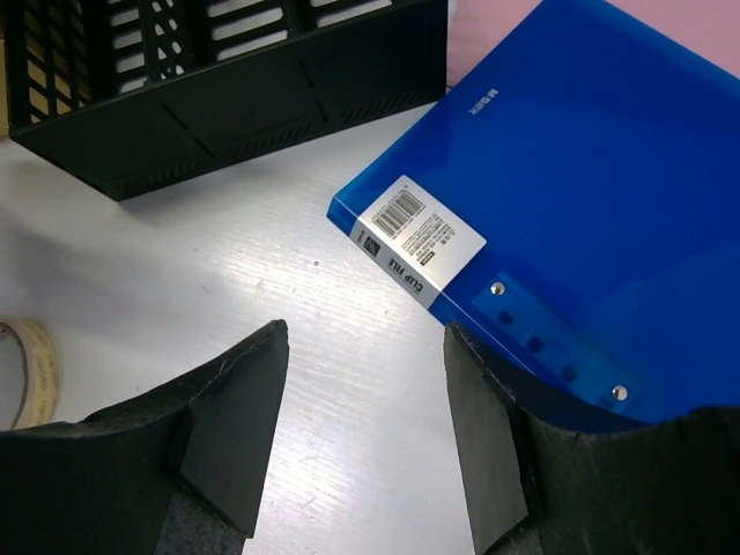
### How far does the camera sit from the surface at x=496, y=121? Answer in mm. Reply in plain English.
Around 302 mm.

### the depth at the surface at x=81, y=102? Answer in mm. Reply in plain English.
Around 320 mm.

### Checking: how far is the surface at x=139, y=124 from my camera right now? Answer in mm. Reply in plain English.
262 mm or so.

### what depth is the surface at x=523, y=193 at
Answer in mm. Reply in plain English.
Roughly 286 mm from the viewpoint.

